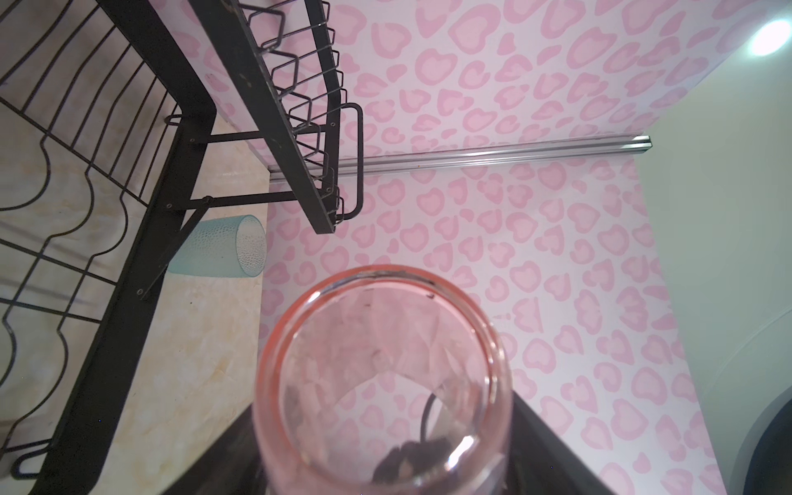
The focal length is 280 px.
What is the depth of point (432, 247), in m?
0.690
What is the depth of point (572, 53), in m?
0.481
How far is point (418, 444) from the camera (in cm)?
6.2
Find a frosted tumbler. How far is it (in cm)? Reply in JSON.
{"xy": [224, 250], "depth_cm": 33.8}
